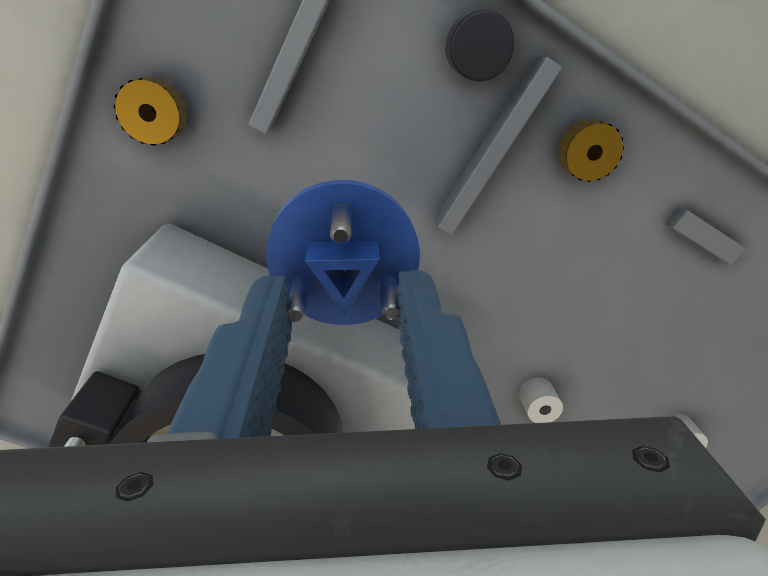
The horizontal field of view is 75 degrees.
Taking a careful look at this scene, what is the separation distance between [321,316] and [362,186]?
0.164ft

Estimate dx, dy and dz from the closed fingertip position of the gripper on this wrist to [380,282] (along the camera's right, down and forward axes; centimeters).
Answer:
(1.2, -0.6, 0.8)

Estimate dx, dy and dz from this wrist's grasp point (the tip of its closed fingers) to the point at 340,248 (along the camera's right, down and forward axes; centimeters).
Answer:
(-0.1, -1.7, -0.1)

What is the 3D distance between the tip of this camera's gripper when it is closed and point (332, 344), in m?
0.052

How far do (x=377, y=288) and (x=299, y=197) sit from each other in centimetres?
4.2

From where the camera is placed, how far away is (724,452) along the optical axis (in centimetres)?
31.3

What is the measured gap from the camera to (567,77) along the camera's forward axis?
0.209m

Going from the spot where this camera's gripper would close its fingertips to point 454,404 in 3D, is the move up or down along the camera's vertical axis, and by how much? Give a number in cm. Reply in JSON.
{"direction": "down", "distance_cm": 1.9}

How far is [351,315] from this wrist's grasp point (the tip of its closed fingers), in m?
0.019

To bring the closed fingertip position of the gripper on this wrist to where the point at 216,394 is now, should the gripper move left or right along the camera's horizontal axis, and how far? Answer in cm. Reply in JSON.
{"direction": "left", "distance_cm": 2.2}

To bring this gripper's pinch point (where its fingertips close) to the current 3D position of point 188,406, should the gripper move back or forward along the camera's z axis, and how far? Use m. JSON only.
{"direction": "back", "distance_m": 0.062}

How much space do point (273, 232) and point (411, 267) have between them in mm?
48

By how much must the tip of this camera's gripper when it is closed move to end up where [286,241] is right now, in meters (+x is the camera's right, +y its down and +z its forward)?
(-0.020, -0.020, 0.004)

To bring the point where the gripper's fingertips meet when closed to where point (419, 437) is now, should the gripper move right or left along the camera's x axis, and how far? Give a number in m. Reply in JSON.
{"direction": "right", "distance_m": 0.018}

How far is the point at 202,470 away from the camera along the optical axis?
0.070 m

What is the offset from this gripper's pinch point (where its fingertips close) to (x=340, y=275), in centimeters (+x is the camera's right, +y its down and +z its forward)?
(-0.2, -0.8, 0.8)

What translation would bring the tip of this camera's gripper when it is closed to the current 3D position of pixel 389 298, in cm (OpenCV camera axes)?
(1.5, -0.1, -0.5)

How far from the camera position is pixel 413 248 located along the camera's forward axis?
0.171 m

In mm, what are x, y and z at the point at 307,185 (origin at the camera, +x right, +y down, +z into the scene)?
(-34, -46, 224)

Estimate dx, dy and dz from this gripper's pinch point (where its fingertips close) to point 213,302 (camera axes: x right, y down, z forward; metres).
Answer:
(-0.053, 0.002, 0.030)
